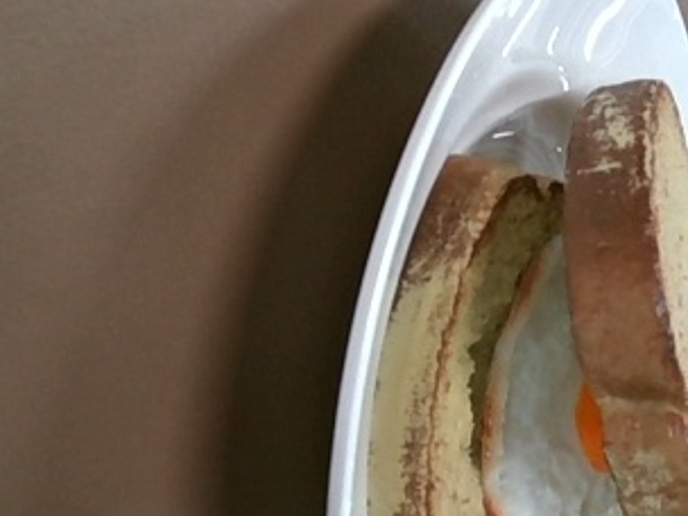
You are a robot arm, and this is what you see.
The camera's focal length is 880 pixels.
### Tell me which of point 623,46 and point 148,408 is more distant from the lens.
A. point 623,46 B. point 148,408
A.

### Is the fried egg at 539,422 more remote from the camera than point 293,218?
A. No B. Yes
B.

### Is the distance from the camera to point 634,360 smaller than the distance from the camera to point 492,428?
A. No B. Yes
B.

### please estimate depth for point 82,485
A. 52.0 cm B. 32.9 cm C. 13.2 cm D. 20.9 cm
C.

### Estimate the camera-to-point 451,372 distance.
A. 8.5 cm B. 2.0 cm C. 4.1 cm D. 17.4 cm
D.

